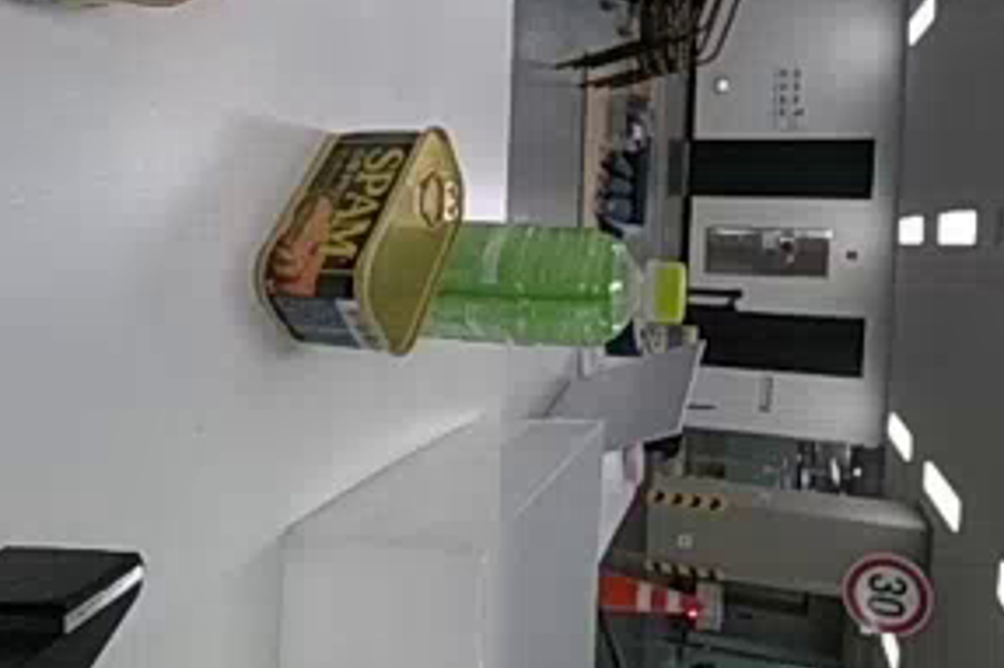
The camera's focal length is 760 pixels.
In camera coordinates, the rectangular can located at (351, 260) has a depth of 0.282 m.
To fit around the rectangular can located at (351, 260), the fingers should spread 0.074 m.
